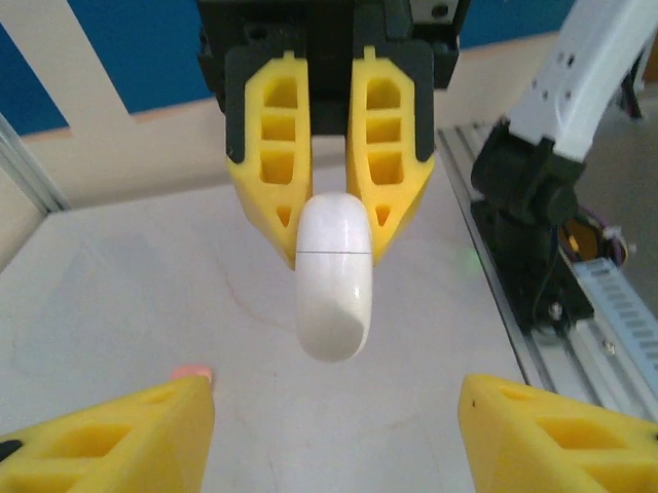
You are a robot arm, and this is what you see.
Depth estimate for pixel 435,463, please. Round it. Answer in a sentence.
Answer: The distance from the camera to pixel 435,463 is 32 cm.
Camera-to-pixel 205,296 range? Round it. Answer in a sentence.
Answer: Measured from the camera, pixel 205,296 is 51 cm away.
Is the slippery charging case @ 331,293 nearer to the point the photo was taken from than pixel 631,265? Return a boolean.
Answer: True
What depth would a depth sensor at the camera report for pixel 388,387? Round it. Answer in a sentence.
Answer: From where the picture was taken, pixel 388,387 is about 37 cm away.
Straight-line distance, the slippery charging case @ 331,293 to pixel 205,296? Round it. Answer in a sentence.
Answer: The actual distance between the slippery charging case @ 331,293 and pixel 205,296 is close to 44 cm.
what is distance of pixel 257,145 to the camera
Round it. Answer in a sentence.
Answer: From the lens, pixel 257,145 is about 12 cm away.
